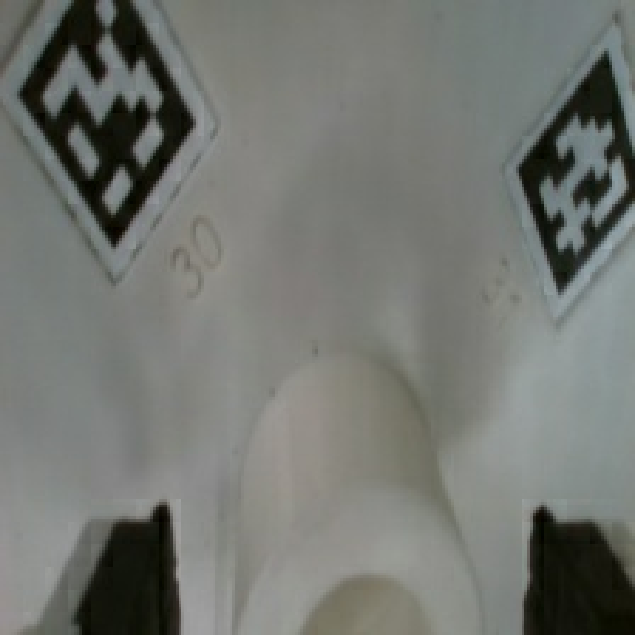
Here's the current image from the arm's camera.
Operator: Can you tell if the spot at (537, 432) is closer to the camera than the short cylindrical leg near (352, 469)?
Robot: nope
